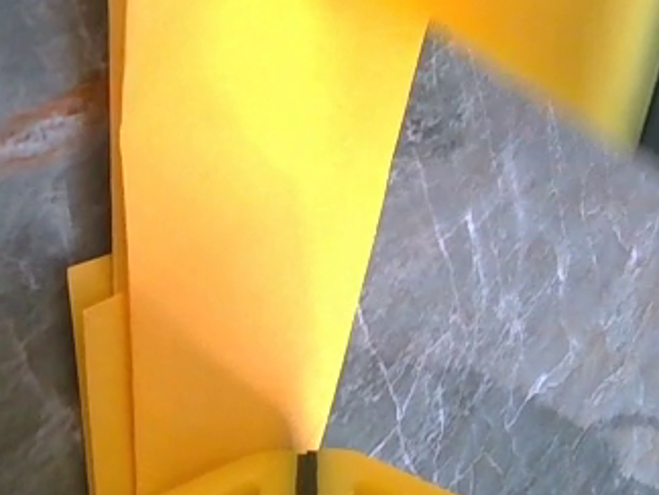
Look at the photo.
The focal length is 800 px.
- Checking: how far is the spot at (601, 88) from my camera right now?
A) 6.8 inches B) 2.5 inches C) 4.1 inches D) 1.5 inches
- B
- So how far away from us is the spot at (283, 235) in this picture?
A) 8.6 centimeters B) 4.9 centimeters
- A
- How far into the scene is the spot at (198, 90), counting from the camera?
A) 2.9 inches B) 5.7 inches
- A
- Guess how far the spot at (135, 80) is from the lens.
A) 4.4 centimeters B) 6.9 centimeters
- B
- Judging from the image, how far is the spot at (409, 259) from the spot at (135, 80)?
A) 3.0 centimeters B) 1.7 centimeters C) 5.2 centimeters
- C
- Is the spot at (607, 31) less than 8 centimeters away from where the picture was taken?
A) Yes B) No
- A
